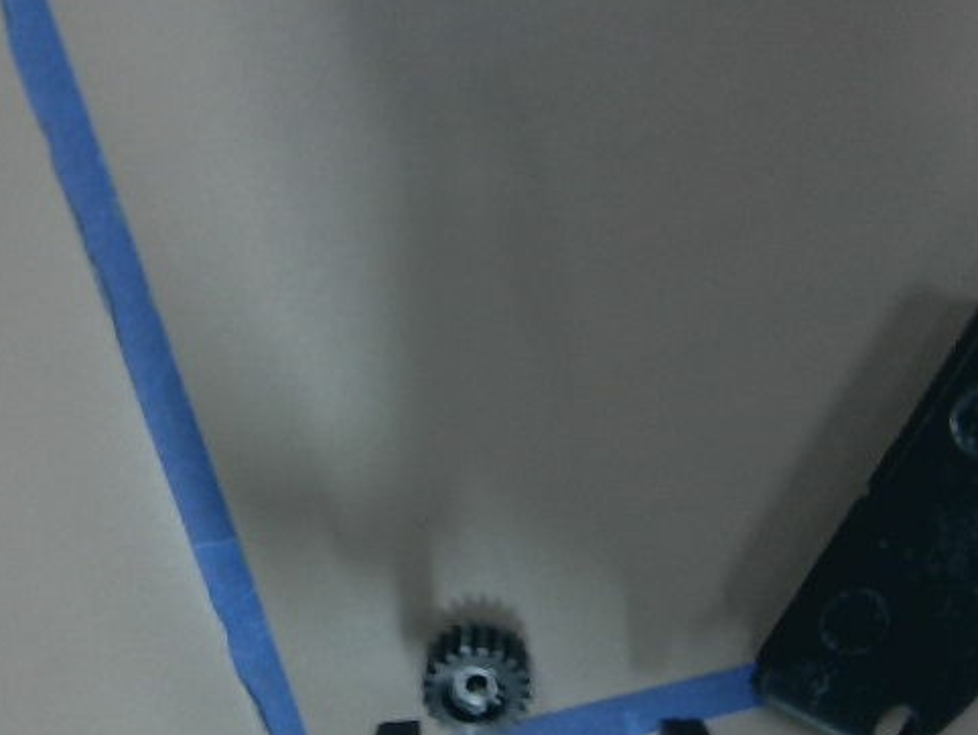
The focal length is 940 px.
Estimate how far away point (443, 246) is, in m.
0.178
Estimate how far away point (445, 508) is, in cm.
18.8
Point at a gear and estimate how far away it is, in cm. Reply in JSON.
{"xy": [475, 666], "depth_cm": 18.5}
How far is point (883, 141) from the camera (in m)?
0.173
